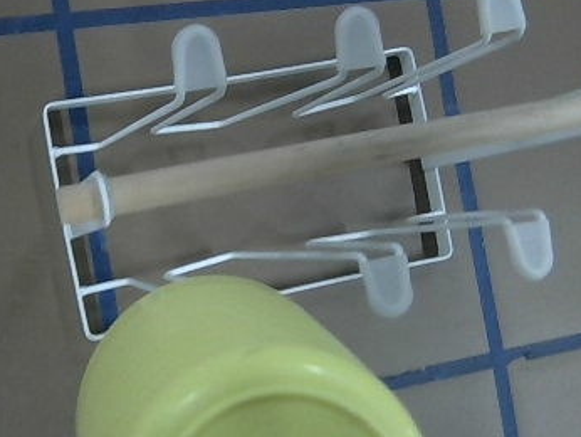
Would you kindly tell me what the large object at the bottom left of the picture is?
It is a smooth, rounded yellow-green object that looks like a cup or pot, partly cut off by the bottom edge.
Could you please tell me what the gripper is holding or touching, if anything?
No gripper is visible
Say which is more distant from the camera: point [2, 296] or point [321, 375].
point [2, 296]
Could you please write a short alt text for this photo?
A white wire rack with a wooden rod and a rounded yellow-green object, seen against a brown surface marked with blue lines.
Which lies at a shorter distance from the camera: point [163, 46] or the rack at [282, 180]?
the rack at [282, 180]
